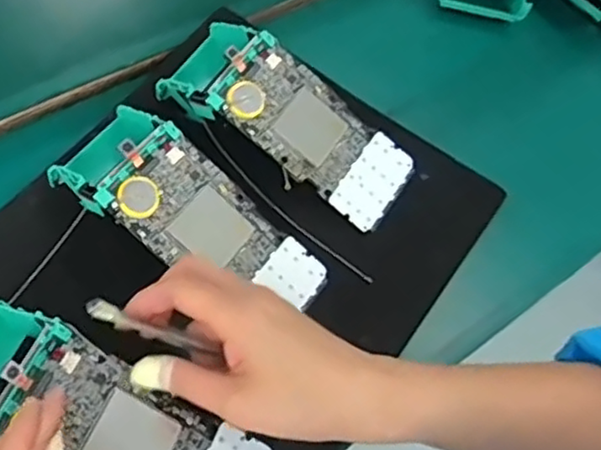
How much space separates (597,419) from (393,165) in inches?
7.39

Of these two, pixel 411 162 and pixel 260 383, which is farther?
pixel 411 162

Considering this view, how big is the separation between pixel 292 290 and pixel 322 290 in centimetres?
2.0

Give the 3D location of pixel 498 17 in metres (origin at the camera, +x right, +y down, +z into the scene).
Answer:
(0.160, -0.173, 0.559)

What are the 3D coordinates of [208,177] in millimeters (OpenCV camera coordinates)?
(-57, -29, 400)

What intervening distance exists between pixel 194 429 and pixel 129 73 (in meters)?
0.268

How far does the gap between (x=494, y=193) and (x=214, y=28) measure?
22.6 cm

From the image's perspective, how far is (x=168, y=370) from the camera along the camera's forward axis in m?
0.326

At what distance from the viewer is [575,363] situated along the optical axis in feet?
1.288

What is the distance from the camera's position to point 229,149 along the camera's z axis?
1.423 feet

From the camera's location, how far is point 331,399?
12.56 inches

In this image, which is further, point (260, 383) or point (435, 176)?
point (435, 176)

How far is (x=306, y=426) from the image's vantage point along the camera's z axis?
0.317 meters

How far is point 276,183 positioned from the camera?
424 millimetres

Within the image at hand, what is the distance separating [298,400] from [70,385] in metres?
0.113

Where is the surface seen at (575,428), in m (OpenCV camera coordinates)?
(0.135, 0.101, 0.358)

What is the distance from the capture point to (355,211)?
1.432ft

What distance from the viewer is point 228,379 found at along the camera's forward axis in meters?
0.319

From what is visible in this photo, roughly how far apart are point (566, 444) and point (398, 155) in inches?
7.69

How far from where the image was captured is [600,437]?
0.357 meters
